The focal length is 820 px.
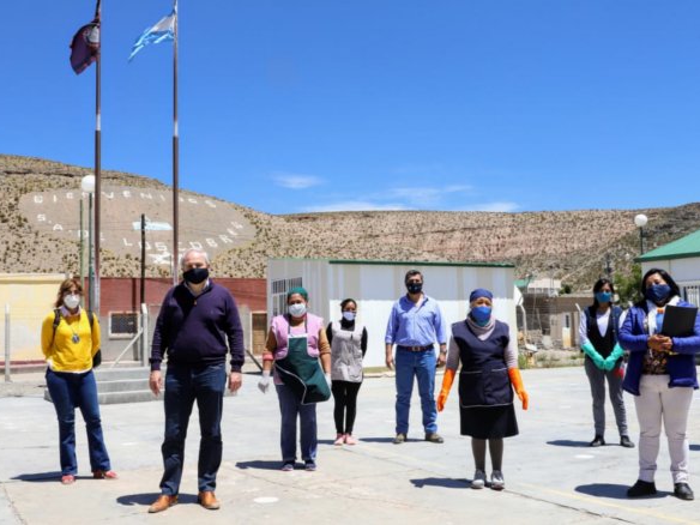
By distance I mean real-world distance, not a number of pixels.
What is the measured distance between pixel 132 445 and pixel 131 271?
59425 millimetres

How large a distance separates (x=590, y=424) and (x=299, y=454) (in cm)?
417

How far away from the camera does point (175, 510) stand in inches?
237

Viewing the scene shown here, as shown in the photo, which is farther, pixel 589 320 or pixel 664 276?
pixel 589 320

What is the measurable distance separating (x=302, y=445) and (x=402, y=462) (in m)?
1.06

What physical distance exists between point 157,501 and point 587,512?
3.11 m

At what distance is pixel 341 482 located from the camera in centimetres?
701

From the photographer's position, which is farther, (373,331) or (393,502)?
(373,331)

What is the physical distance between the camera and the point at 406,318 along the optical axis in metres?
9.41

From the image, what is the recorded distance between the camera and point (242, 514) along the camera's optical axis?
587cm

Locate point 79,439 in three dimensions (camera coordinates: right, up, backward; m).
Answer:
(-3.32, -2.17, -9.96)

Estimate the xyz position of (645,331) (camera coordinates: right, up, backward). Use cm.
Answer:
(236, -55, -654)

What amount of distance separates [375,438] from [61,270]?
59.9 m

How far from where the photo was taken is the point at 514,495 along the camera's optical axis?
6.41 metres

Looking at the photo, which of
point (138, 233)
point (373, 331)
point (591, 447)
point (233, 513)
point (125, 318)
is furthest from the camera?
point (138, 233)

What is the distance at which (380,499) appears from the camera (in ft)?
20.8

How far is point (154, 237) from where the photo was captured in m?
78.3

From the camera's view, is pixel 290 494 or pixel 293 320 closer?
pixel 290 494

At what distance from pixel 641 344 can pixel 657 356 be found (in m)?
0.16

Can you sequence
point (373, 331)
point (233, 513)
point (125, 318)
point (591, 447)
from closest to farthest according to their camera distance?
point (233, 513)
point (591, 447)
point (373, 331)
point (125, 318)

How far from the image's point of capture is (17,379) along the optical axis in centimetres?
2339

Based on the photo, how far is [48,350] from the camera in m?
7.30

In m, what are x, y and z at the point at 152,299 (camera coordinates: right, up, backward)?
(-8.96, -1.66, -36.95)
